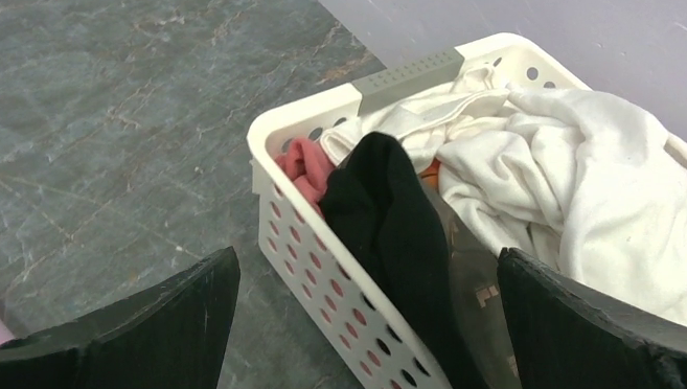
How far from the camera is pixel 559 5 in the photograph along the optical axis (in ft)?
0.940

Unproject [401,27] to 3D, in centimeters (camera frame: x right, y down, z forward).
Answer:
(5.2, -14.7, 40.0)

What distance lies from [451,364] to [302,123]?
11.6cm

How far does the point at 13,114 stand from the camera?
265 mm

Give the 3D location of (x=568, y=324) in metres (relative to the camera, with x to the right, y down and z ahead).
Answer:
(0.048, 0.028, 0.092)

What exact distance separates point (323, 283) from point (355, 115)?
0.083m

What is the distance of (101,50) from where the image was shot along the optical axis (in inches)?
12.25

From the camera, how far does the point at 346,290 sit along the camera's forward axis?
0.572ft

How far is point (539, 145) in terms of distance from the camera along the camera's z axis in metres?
0.192

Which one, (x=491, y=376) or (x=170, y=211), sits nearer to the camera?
(x=491, y=376)

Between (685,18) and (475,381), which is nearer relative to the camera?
(475,381)

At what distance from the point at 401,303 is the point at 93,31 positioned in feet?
0.962

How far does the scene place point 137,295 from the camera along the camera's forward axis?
104 millimetres

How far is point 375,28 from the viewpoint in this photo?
42.3 cm

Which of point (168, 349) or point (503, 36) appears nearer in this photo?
point (168, 349)

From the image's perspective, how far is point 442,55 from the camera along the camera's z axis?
0.255 m

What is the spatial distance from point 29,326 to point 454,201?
0.626 ft

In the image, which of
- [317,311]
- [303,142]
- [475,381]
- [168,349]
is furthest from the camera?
[317,311]

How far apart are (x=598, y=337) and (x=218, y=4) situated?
1.223ft

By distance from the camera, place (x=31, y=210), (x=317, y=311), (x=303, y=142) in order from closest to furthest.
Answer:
(x=303, y=142), (x=317, y=311), (x=31, y=210)

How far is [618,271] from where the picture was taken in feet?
0.531

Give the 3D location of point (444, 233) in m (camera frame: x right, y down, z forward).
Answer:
(0.035, 0.013, 0.153)

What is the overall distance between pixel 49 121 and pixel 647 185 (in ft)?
1.000
